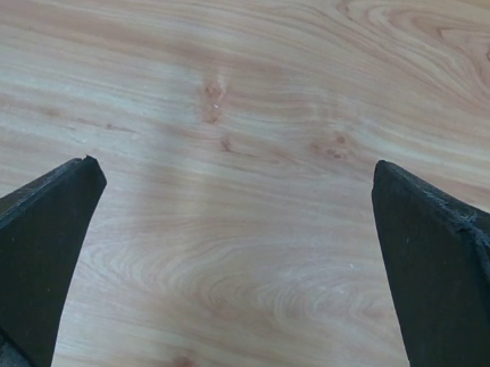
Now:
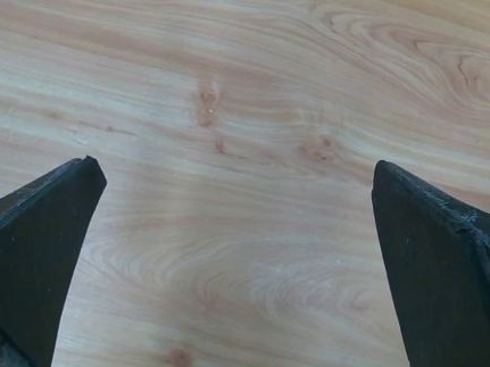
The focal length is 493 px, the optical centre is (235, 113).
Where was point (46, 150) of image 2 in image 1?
[43, 149]
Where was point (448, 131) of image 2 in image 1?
[474, 126]
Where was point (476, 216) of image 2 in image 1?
on the gripper
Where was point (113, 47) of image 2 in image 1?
[112, 39]
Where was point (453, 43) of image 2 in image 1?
[481, 30]
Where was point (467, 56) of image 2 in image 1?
out of view
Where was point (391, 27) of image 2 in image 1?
[413, 14]
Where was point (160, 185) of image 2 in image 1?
[163, 186]
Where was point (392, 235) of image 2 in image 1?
on the gripper
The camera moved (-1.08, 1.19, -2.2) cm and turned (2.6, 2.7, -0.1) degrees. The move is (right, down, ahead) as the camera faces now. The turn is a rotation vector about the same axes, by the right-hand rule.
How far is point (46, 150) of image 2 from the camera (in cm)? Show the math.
In image 1: (43, 149)
Lens distortion: small
With the camera's turn undone = (43, 149) rotated by (-2.6, -2.7, 0.1) degrees = (15, 172)
Shift in x = 15 - 46 = -31 px
Pixels from centre = 15 - 235 = -220 px
Depth = (focal length * move right - pixels from centre * move ahead) / shift = (493 * (-1.08) - (-220) * (-2.2)) / (-31) = (-532.44 - 484) / (-31) = -1016.44 / (-31) = 32.8 cm
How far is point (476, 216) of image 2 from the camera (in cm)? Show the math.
In image 1: it moves with the camera, so can't triangulate
Estimated depth: about 9.9 cm
